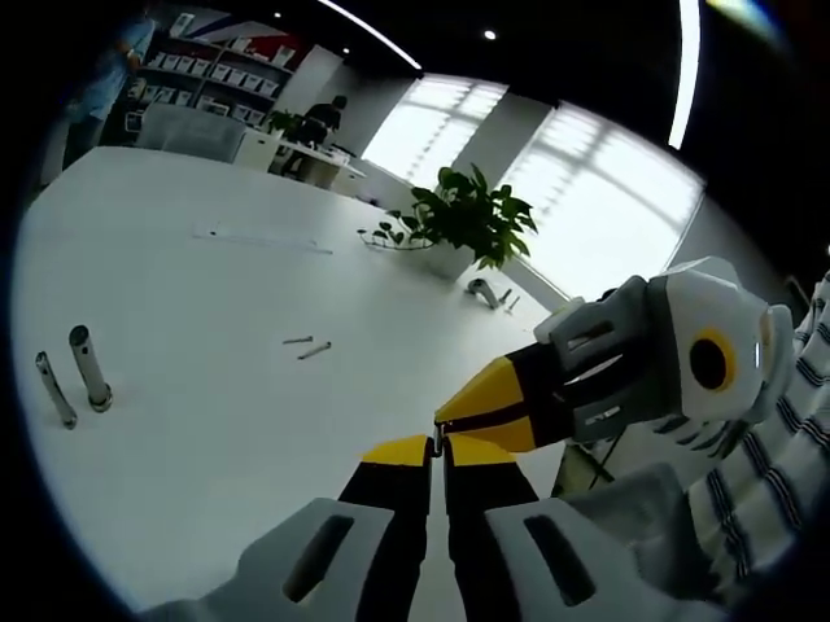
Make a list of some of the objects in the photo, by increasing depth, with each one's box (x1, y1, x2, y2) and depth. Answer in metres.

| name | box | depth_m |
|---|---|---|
| gray metal part | [550, 276, 680, 442] | 0.111 |
| green potted plant | [358, 165, 537, 280] | 0.748 |
| gray metal part | [467, 279, 502, 310] | 0.898 |
| green potted plant | [263, 110, 301, 140] | 2.038 |
| white desk | [279, 139, 366, 189] | 2.758 |

